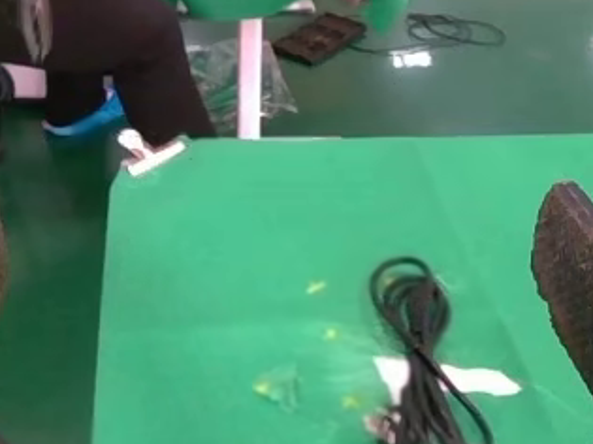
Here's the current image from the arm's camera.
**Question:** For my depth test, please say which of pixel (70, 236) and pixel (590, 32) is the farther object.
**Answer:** Pixel (590, 32)

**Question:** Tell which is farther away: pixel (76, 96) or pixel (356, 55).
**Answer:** Pixel (356, 55)

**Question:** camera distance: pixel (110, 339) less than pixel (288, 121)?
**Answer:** Yes

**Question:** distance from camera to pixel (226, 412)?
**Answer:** 0.62 m

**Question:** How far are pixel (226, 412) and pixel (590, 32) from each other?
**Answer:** 2.46 m

